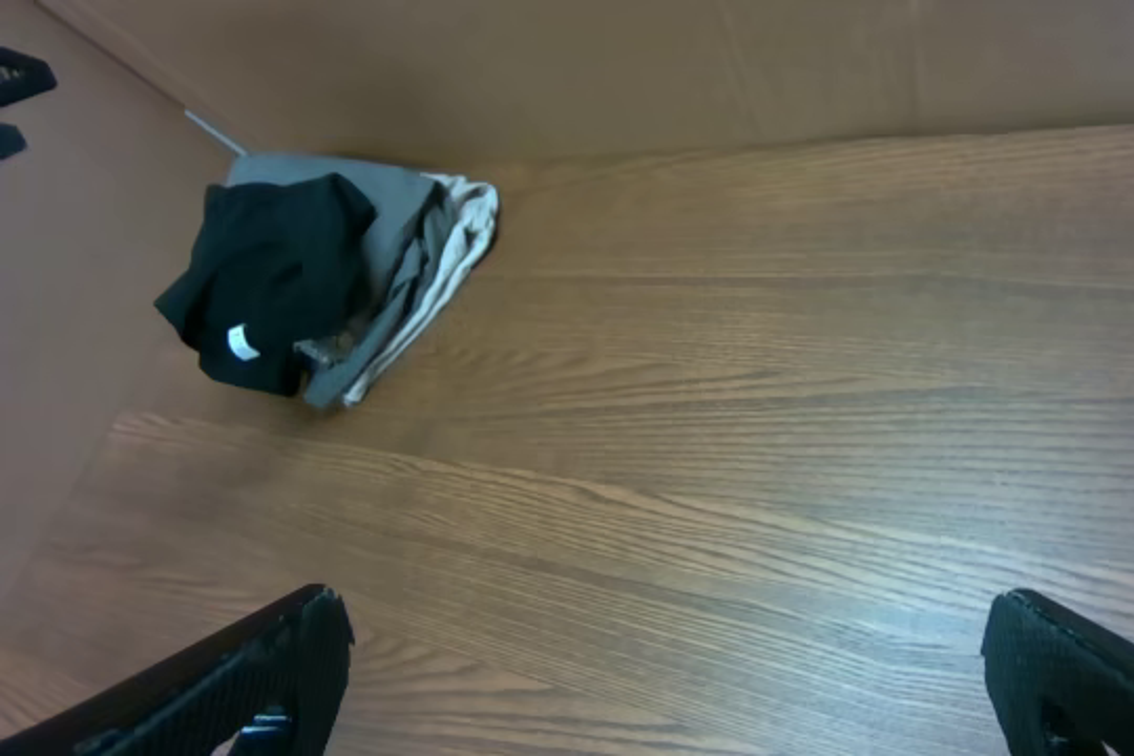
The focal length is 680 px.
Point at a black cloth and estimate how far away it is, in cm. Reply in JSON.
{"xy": [274, 280], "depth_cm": 66.3}
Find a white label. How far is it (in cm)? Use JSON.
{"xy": [244, 353], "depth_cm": 68.1}
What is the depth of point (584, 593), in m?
0.556
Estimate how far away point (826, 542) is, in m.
0.509
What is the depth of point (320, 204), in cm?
66.0
